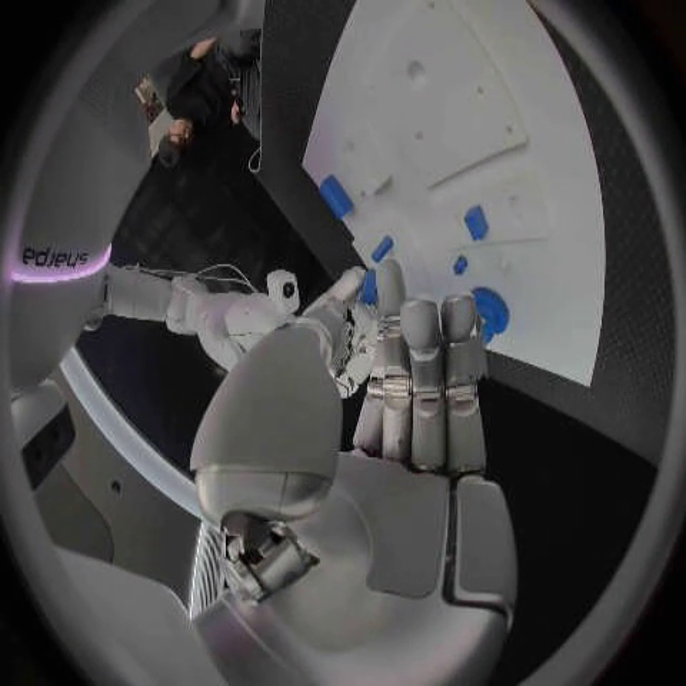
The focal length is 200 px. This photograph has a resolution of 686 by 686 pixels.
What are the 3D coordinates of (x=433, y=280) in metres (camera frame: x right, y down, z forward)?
(0.136, -0.079, 0.274)

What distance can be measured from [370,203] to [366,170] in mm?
52

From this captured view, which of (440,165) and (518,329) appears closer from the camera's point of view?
(440,165)

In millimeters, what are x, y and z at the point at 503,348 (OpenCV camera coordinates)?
(236, 5, 231)

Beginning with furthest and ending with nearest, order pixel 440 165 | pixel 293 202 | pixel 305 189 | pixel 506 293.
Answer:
pixel 293 202
pixel 305 189
pixel 506 293
pixel 440 165

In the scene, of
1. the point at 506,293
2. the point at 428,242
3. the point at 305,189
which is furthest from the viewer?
the point at 305,189

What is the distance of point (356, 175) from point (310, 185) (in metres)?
0.171

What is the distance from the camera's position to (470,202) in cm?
14.2

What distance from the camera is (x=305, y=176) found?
0.350 meters

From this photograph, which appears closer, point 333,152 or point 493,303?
point 493,303

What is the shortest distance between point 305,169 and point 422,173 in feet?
0.894

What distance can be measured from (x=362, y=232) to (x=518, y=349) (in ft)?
0.995

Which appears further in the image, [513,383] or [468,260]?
[513,383]

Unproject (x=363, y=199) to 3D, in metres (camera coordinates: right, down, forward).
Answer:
(0.029, -0.184, 0.273)

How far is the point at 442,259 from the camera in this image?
23.1 centimetres

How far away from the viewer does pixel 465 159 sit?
0.387ft

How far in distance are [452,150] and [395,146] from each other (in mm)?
68

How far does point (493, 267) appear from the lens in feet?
0.563

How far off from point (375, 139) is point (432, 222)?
10.4cm

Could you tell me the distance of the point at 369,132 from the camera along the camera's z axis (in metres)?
0.170

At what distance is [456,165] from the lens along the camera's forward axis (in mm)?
128

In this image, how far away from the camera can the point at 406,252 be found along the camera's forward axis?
10.85 inches

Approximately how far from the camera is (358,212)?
307 millimetres
